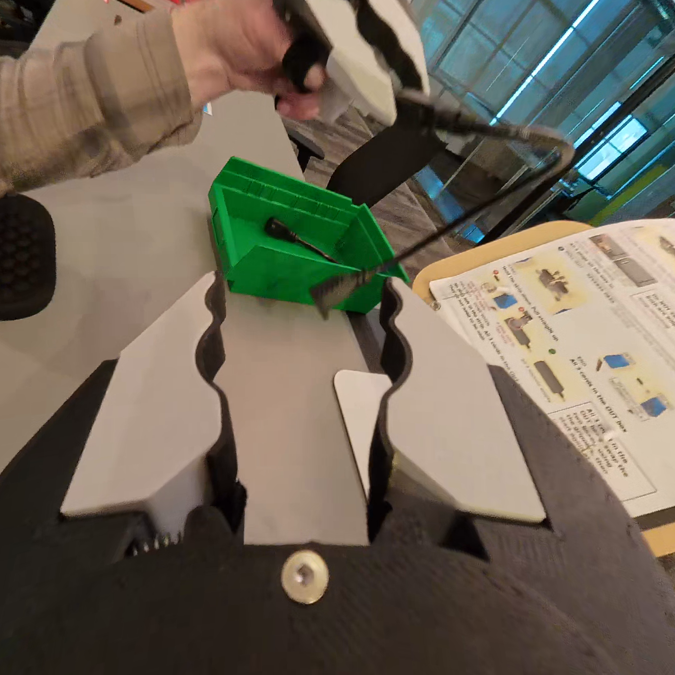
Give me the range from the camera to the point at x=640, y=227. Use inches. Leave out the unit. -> 19.3
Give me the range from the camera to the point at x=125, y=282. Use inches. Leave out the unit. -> 17.4
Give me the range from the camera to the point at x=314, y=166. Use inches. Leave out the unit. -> 121.6
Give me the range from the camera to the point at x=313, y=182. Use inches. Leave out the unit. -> 113.1
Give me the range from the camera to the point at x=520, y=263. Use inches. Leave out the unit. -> 18.9
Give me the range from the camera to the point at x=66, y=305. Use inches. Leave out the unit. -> 15.1
